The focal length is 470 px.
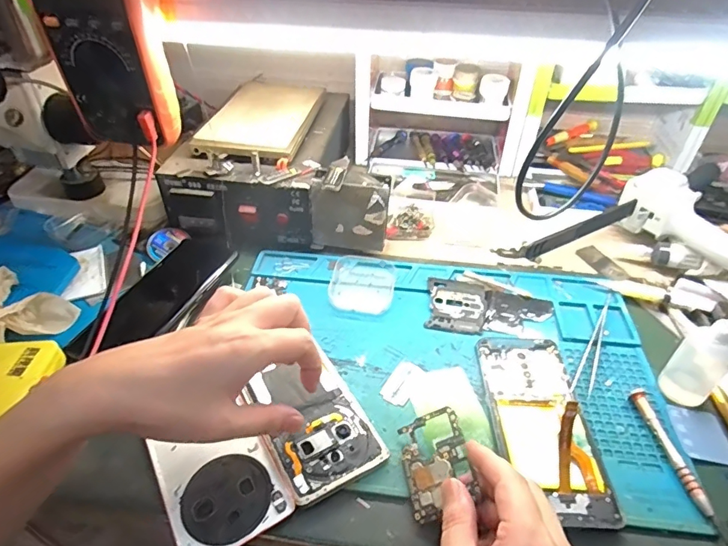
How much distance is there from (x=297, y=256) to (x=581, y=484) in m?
0.336

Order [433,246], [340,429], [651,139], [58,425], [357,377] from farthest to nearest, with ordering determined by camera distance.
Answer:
1. [651,139]
2. [433,246]
3. [357,377]
4. [340,429]
5. [58,425]

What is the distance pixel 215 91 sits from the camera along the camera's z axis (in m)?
0.669

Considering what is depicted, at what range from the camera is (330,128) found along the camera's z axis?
574 mm

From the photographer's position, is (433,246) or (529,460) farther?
(433,246)

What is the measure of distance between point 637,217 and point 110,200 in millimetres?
624

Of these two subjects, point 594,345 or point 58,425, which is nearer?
point 58,425

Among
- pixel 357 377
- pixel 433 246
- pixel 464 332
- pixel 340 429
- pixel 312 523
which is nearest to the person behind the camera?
pixel 312 523

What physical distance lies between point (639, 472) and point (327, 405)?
234mm

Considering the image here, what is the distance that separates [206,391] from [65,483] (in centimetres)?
15.5

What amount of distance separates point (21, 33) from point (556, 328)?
0.588m

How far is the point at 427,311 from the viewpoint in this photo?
0.457m

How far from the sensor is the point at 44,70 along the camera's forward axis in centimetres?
45.9

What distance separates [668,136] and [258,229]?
0.574m

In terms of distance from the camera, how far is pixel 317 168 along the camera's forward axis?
496mm

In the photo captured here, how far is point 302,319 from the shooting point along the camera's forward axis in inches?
13.17

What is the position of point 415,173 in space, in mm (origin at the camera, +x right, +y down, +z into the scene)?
(72, -140, 660)

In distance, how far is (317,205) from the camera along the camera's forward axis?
1.640 ft

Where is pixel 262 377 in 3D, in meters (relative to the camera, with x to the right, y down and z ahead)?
(-0.085, 0.088, 0.389)

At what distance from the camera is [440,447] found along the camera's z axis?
1.092 feet

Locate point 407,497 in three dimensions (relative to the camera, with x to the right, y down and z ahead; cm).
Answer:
(3.0, 15.6, 32.5)

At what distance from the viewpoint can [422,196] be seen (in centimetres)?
61.0

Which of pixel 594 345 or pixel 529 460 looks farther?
pixel 594 345
